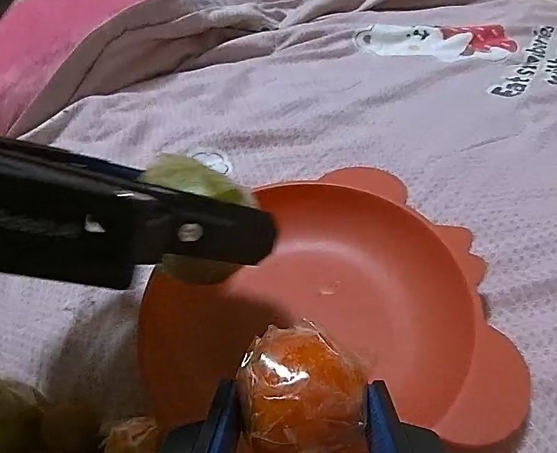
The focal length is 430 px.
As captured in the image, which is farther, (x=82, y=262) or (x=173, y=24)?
(x=173, y=24)

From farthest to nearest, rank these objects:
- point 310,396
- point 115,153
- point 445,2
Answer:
1. point 445,2
2. point 115,153
3. point 310,396

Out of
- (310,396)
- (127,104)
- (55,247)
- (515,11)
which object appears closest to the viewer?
(55,247)

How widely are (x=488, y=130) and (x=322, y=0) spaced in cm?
32.0

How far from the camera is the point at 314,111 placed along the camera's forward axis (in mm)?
294

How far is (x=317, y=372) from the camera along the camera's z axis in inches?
3.95

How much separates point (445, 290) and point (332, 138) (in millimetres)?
142

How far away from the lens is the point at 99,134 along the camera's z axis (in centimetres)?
34.7

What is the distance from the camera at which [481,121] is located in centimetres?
26.5

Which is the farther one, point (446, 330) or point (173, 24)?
point (173, 24)

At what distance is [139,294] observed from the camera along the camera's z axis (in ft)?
0.694

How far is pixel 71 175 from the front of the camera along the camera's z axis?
0.244ft

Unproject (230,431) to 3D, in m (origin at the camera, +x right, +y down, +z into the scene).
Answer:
(-0.012, 0.049, 0.094)

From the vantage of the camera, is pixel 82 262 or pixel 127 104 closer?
pixel 82 262

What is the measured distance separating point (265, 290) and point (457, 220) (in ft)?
0.335

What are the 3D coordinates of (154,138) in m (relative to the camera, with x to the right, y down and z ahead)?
(-0.093, -0.067, 0.311)

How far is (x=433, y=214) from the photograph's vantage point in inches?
8.31

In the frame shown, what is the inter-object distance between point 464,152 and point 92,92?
342 millimetres

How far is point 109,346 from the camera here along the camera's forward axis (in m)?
0.190

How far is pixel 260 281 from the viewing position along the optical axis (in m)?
0.195

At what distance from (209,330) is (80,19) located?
42.8cm

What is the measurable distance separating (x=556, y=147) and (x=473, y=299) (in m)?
0.159

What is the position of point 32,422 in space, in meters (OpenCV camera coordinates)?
(-0.112, 0.083, 0.154)
